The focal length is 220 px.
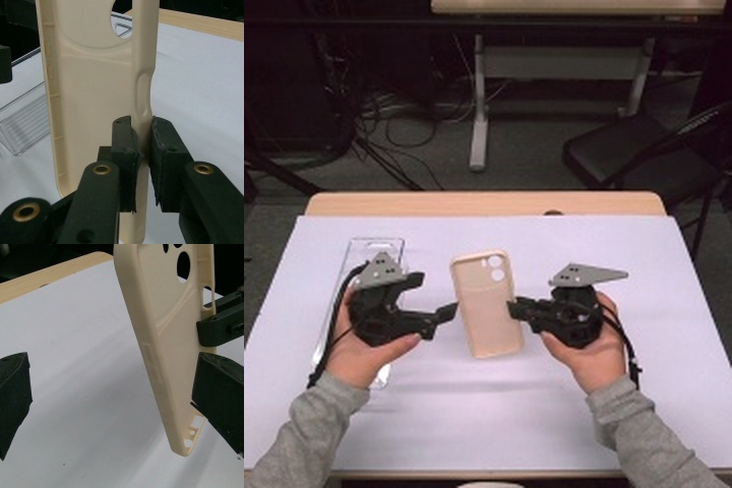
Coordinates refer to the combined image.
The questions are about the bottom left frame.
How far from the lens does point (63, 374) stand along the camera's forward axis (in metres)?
0.286

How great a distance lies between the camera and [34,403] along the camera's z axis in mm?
251

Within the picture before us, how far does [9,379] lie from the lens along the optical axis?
0.074 m

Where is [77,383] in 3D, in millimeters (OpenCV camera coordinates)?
(-57, 23, 281)

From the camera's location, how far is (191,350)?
16.5 cm

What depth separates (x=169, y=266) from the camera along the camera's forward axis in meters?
0.124

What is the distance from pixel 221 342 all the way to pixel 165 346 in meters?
0.065

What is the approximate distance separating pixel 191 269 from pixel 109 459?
0.610 feet

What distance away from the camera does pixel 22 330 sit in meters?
0.327

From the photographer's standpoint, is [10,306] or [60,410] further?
[10,306]

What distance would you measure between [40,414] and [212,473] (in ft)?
0.640

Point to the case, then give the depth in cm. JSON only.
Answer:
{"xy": [167, 336], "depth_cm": 13.1}

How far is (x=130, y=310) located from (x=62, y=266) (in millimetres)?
494

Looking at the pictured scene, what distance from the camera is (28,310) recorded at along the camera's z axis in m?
0.360

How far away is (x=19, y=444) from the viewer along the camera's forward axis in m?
0.216

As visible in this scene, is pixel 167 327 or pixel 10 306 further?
pixel 10 306

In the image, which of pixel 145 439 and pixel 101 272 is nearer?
pixel 145 439

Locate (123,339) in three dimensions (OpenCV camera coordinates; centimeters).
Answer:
(0.1, -4.3, 35.4)
